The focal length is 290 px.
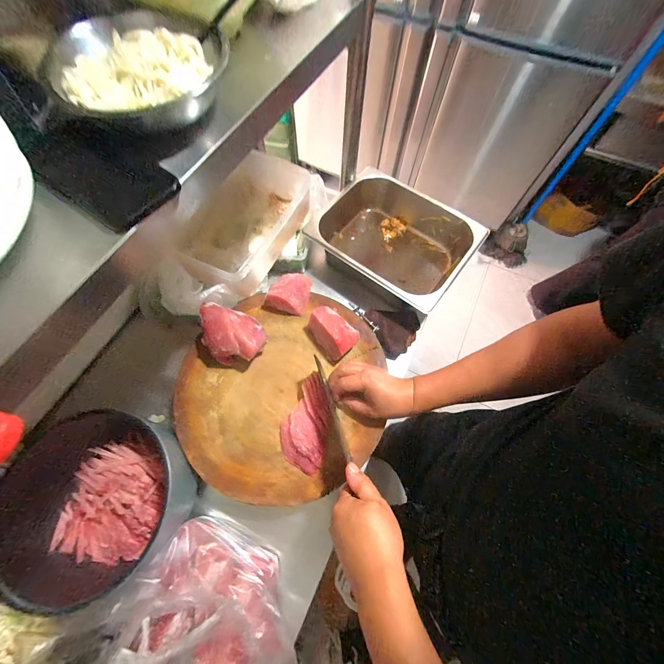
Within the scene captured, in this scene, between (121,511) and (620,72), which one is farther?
(620,72)

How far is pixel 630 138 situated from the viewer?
1.290 metres

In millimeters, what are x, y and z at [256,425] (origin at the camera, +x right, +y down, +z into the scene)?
(-128, 159, 497)

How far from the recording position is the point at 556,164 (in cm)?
139.5

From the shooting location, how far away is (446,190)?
197.9cm

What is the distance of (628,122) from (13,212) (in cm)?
199.1

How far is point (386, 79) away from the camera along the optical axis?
1.244 metres

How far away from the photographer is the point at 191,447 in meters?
0.477

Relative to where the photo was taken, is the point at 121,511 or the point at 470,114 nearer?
the point at 121,511

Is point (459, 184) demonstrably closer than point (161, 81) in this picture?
No

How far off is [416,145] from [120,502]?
196.7 cm

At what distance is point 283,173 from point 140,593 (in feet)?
2.461

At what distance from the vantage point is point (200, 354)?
539 millimetres

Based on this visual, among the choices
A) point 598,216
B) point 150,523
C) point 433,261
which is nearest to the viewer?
point 150,523

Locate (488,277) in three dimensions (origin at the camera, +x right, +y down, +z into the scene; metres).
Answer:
(0.902, -0.313, 1.685)

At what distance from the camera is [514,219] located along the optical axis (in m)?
1.616

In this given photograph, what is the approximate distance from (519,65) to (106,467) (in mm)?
1737

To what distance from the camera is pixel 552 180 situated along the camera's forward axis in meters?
1.460

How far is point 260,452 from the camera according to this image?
0.477 meters

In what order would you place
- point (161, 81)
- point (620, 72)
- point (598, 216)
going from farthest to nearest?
point (598, 216) → point (620, 72) → point (161, 81)

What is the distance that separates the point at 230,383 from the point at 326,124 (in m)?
1.363

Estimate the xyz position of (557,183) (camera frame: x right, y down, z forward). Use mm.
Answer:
(1129, -746, 1470)

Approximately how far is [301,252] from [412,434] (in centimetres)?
43.9
